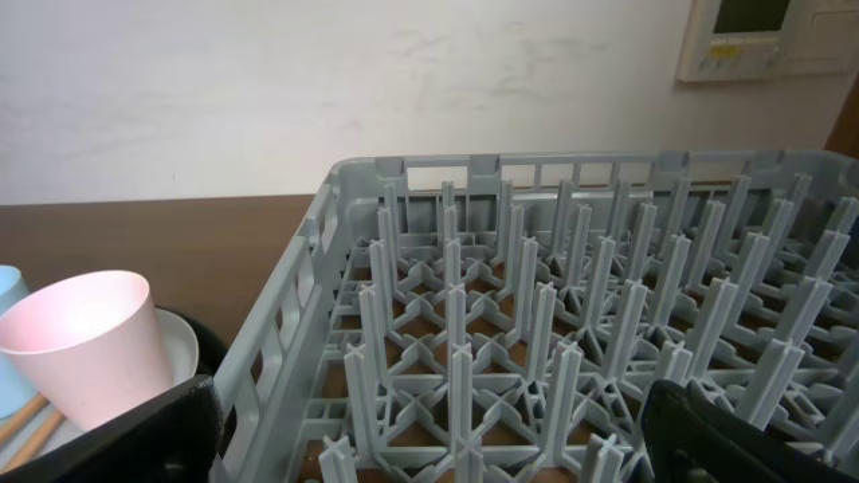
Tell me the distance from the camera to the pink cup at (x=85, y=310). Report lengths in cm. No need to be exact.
Maybe 29 centimetres.
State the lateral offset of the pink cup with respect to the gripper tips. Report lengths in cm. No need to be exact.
Estimate: 23 centimetres left.
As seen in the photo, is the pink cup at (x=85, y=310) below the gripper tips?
No.
